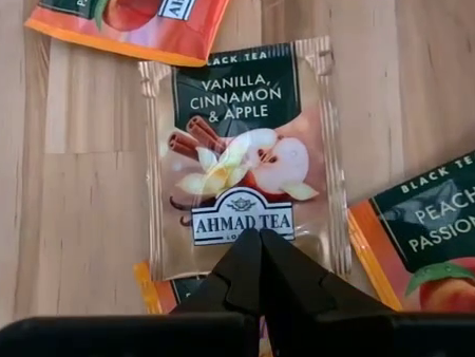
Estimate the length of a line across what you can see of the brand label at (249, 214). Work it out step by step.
Real size ≈ 2.9 cm
Edge pixels: (191, 218), (293, 212)
Size in pixels = √((293 − 191)² + (218 − 212)²) = 102 px
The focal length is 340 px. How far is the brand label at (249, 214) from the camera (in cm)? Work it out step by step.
Depth = focal length × real size ÷ size in pixels = 340 × 2.9 ÷ 102 = 9.7 cm
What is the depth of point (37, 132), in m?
0.112
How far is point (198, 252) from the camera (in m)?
0.098
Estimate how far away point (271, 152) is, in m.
0.095
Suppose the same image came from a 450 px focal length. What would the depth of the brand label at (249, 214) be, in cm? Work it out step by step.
Depth = focal length × real size ÷ size in pixels = 450 × 2.9 ÷ 102 = 12.8 cm
